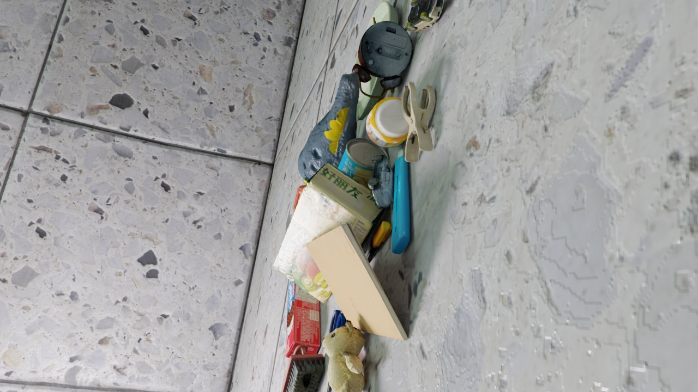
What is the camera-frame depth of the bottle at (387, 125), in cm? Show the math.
Opposite edges: (388, 96), (388, 147)
Real size across the line of sight: about 7.2 cm
Apparent size = 147 - 96 = 51 px
Focal length: about 500 px
Distance = focal length * real size / apparent size = 500 * 7.2 / 51 = 70.6 cm
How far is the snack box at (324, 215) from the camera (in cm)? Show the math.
Opposite edges: (354, 181), (292, 281)
Real size across the line of sight: about 18.8 cm
Apparent size = sqrt((354 - 292)^2 + (281 - 181)^2) = 118 px
Distance = focal length * real size / apparent size = 500 * 18.8 / 118 = 79.7 cm
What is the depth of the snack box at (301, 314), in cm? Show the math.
Opposite edges: (291, 281), (288, 357)
Real size across the line of sight: about 15.6 cm
Apparent size = sqrt((291 - 288)^2 + (357 - 281)^2) = 76 px
Distance = focal length * real size / apparent size = 500 * 15.6 / 76 = 102.6 cm
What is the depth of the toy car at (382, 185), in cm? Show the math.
Opposite edges: (382, 155), (380, 208)
Real size across the line of sight: about 7.5 cm
Apparent size = sqrt((382 - 380)^2 + (208 - 155)^2) = 53 px
Distance = focal length * real size / apparent size = 500 * 7.5 / 53 = 70.8 cm
